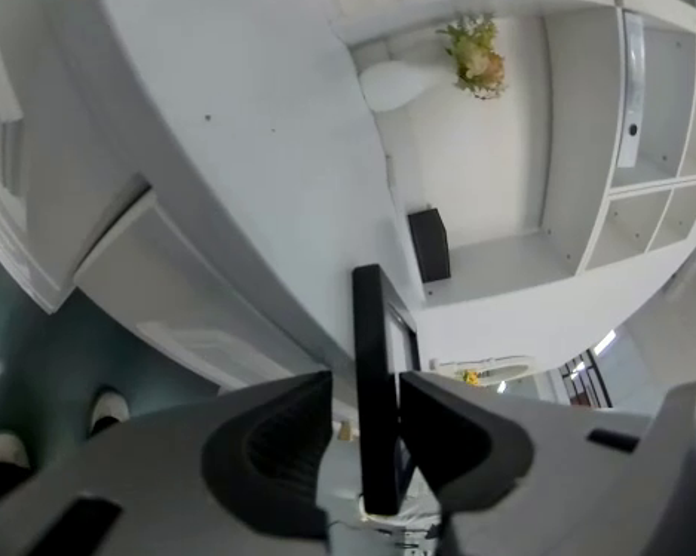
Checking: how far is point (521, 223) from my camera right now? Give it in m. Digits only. 0.651
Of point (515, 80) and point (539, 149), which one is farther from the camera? point (539, 149)
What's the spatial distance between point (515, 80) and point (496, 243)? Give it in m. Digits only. 0.530
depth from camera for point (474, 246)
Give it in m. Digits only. 0.731
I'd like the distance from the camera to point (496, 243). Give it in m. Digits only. 0.699
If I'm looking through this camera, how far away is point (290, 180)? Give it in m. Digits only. 0.080
